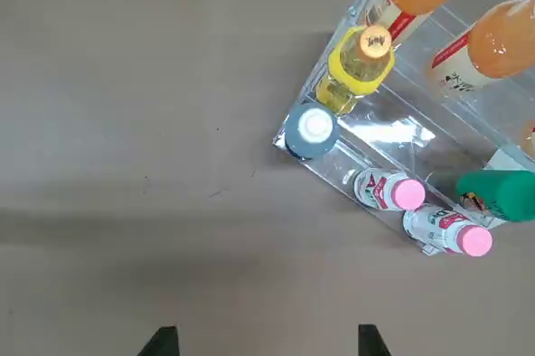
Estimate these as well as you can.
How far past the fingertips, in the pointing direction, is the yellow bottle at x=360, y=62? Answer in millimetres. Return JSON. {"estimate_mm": 195}
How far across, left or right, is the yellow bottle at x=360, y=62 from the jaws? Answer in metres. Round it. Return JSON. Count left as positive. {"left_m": -0.07}
